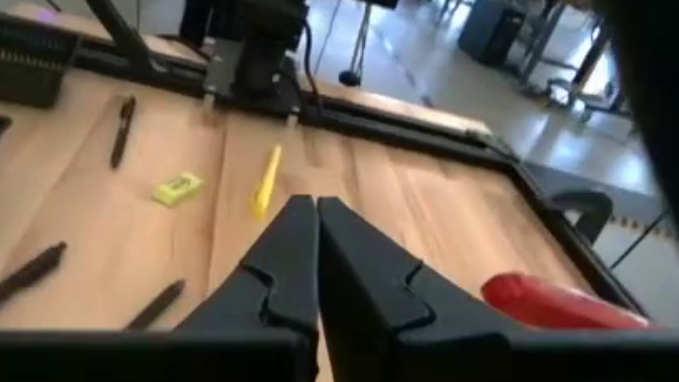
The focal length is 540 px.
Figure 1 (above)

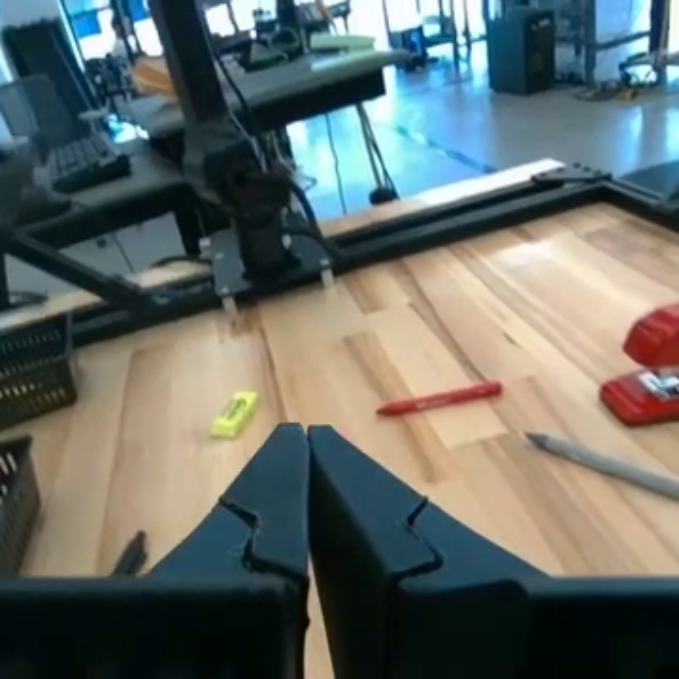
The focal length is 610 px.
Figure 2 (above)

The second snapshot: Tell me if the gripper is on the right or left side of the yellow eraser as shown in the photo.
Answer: right
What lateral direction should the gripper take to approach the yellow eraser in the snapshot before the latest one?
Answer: left
